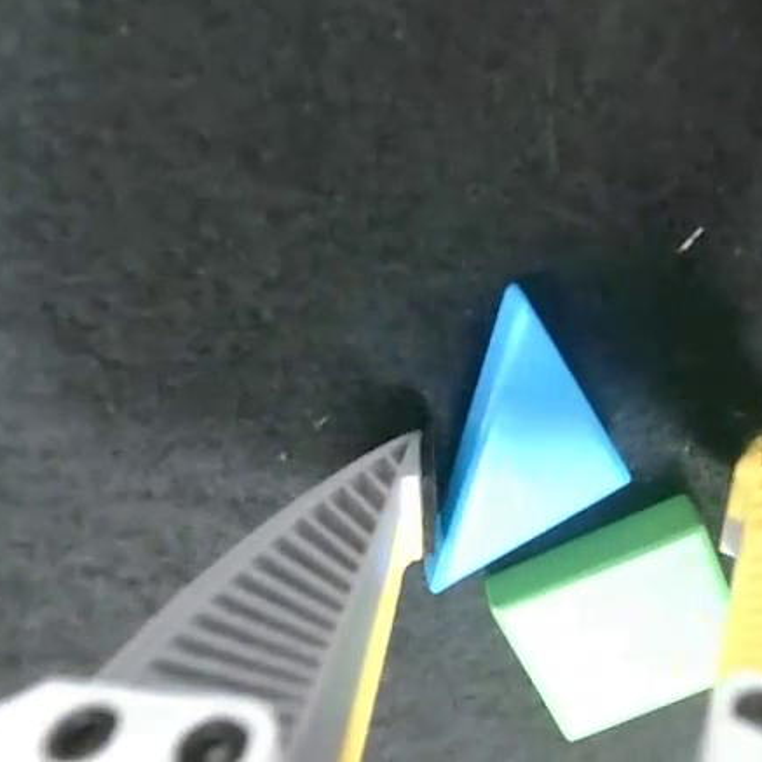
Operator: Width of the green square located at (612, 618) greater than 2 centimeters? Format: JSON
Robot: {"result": true}
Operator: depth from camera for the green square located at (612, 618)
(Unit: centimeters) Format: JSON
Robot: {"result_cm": 12.1}
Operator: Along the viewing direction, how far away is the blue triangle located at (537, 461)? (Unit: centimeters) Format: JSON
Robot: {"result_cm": 11.0}
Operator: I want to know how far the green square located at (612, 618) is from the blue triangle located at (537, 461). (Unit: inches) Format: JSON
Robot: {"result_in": 1.2}
